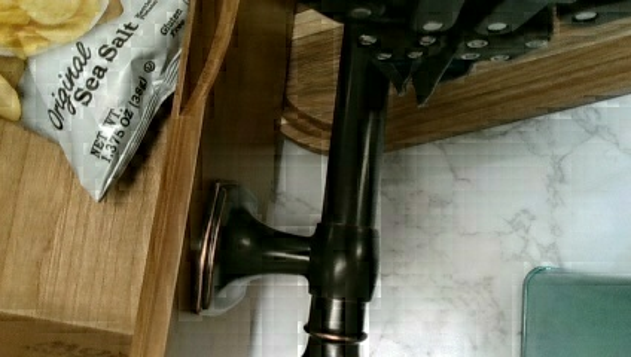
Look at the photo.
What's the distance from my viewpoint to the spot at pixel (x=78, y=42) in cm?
Approx. 21.3cm.

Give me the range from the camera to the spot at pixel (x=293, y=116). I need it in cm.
Approx. 25.4cm.

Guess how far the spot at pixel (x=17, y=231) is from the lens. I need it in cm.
Approx. 27.2cm.

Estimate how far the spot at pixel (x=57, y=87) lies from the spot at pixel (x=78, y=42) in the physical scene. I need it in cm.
Approx. 2.3cm.

